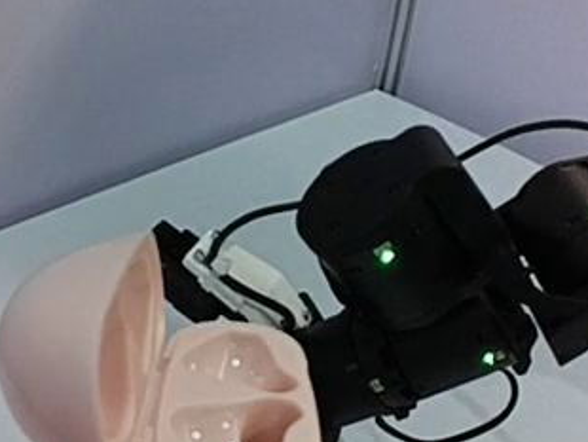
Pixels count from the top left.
**Depth reading at pixel [222, 361]?**
Roughly 77 millimetres.

**Pixel [162, 33] vs pixel [496, 40], which is nearer the lens?**
Going with pixel [162, 33].

**Work out which of pixel [433, 416] and pixel [175, 126] is closer to the camera.**
Pixel [433, 416] is closest.

**Report the depth value at pixel [183, 154].**
Its depth is about 707 millimetres.

**Estimate the camera's range to pixel [192, 285].**
308 millimetres from the camera.

